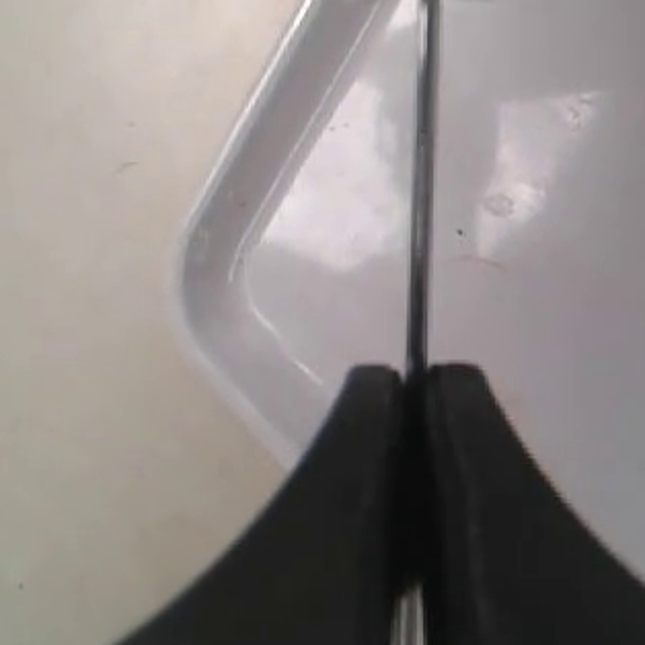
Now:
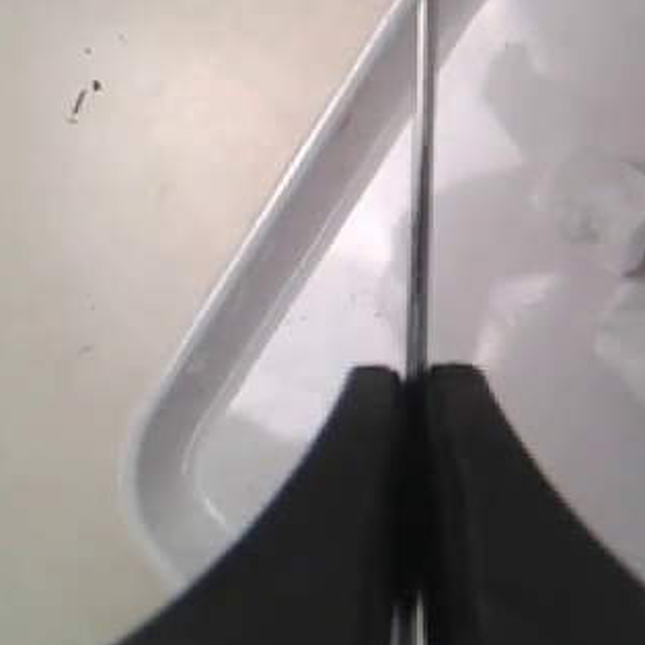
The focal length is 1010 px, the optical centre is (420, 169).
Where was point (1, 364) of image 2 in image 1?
[41, 183]
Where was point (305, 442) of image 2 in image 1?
[352, 250]
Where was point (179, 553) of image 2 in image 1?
[231, 360]
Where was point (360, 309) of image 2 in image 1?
[406, 112]
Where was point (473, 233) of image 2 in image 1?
[526, 26]
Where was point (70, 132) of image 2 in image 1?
out of view
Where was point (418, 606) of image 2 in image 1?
on the gripper
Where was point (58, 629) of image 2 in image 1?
[115, 436]
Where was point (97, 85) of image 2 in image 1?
out of view
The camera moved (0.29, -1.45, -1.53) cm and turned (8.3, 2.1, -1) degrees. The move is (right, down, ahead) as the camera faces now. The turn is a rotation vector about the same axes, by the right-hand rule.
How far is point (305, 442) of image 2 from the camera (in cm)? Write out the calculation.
In image 1: (352, 250)
Lens distortion: small
Corrected for the turn = (352, 250) rotated by (-8.3, -2.1, 1) degrees = (310, 399)
Disparity in y = 399 - 442 = -43 px
Pixels from centre = 399 - 169 = 230 px
Depth = (focal length * move down - pixels from centre * move ahead) / disparity = (1010 * (-1.45) - 230 * (-1.53)) / (-43) = (-1464.5 - (-351.9)) / (-43) = -1112.6 / (-43) = 25.9 cm
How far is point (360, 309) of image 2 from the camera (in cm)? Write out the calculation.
In image 1: (406, 112)
Lens distortion: small
Corrected for the turn = (406, 112) rotated by (-8.3, -2.1, 1) degrees = (369, 258)
Disparity in y = 258 - 309 = -51 px
Pixels from centre = 258 - 169 = 89 px
Depth = (focal length * move down - pixels from centre * move ahead) / disparity = (1010 * (-1.45) - 89 * (-1.53)) / (-51) = (-1464.5 - (-136.17)) / (-51) = -1328.33 / (-51) = 26.0 cm
